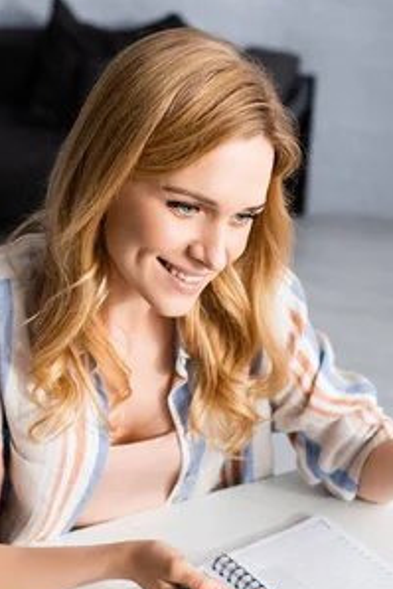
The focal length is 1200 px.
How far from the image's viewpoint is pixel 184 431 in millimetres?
1448

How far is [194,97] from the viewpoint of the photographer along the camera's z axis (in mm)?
1217

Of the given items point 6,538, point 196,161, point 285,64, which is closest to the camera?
point 196,161

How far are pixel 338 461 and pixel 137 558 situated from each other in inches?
13.4

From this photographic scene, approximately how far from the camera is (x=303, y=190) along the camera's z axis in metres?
4.17

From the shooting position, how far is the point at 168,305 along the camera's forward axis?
1.29m

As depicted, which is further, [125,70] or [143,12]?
[143,12]

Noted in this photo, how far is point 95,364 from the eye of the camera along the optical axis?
52.7 inches

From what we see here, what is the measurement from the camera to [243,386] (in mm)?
1430

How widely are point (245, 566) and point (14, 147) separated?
8.14 ft

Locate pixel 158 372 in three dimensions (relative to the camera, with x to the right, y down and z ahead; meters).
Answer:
(-0.04, 0.09, 1.43)

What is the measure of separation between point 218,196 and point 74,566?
1.32 ft

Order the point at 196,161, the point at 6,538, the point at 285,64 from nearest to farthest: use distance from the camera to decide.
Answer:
the point at 196,161 < the point at 6,538 < the point at 285,64

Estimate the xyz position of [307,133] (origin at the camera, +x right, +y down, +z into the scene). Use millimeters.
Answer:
(363, -524, 3976)

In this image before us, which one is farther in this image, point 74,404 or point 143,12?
point 143,12

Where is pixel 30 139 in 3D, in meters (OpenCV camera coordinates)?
(-0.49, -0.45, 3.63)

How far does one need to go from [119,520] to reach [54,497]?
8 centimetres

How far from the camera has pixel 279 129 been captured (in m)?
1.28

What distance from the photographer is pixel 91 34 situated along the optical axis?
12.4ft

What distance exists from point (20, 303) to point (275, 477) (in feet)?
1.26

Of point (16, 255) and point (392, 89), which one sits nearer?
point (16, 255)

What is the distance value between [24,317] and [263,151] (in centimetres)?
31

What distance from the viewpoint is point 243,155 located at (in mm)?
1236
